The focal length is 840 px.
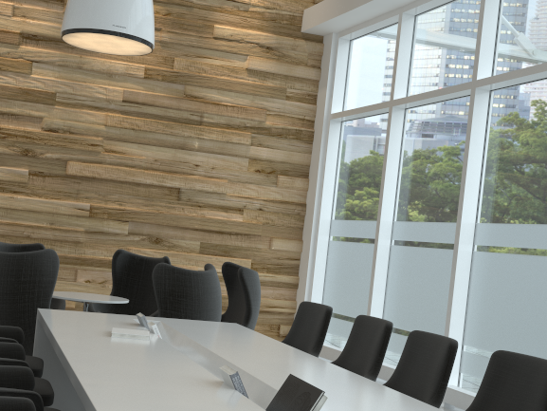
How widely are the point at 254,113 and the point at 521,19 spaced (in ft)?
13.5

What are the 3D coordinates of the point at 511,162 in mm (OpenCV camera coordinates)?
(2242, -397, 8083)

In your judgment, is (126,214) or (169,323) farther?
(126,214)

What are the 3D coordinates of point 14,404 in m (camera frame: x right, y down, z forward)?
(-1.06, 0.81, 3.35)

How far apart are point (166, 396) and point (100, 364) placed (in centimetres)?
68

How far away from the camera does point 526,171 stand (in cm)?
785

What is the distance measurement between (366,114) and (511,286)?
3.55 m

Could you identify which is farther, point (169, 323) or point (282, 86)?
point (282, 86)

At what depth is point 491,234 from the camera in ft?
27.0

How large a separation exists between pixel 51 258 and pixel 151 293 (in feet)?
9.42

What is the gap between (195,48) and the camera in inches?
440

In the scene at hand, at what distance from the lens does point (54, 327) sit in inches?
193

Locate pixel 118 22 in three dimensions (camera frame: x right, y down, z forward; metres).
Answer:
(-1.40, -1.64, 7.60)

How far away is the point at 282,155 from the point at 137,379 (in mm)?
8161

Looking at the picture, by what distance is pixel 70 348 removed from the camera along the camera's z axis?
4133mm

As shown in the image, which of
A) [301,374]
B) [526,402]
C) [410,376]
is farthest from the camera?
[410,376]

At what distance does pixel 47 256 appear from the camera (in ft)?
21.3

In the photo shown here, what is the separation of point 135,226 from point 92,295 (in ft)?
9.65

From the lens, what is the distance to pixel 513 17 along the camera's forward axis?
8353 mm

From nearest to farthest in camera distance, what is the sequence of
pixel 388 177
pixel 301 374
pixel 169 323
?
pixel 301 374, pixel 169 323, pixel 388 177

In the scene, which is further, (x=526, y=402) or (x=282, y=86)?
(x=282, y=86)

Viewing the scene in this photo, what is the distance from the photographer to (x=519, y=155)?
7.98m

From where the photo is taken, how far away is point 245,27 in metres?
11.4
